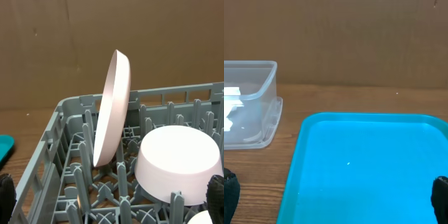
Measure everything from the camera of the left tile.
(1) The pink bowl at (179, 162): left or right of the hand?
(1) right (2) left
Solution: (1)
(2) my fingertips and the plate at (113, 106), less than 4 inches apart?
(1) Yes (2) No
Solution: (2)
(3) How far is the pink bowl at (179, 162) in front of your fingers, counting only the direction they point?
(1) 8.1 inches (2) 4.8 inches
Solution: (2)
